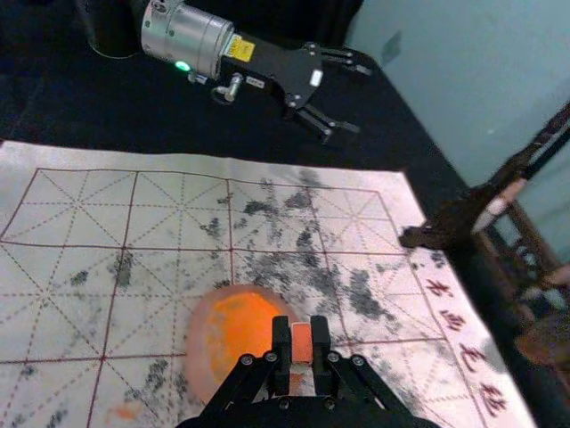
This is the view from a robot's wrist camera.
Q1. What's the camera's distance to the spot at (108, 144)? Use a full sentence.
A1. The spot at (108, 144) appears at a camera distance of 404 millimeters.

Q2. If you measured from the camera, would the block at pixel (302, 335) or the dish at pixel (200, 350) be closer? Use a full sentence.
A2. Checking the block at pixel (302, 335) against the dish at pixel (200, 350), the one with less depth is the block.

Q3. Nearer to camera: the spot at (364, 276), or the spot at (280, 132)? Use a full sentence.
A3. In the comparison between the spot at (364, 276) and the spot at (280, 132), the closer to the camera is the spot at (364, 276).

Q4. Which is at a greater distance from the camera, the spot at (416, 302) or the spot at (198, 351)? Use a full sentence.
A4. Of the spot at (416, 302) and the spot at (198, 351), the camera is farther from the spot at (416, 302).

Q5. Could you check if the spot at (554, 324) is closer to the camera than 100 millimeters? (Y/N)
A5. N

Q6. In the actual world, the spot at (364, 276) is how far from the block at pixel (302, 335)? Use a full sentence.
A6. Taking depth into account, the spot at (364, 276) and the block at pixel (302, 335) are 216 millimeters apart.

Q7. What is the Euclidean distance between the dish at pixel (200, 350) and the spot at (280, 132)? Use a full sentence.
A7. The distance from the dish at pixel (200, 350) to the spot at (280, 132) is 326 millimeters.

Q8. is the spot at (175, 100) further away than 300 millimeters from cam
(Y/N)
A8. Y

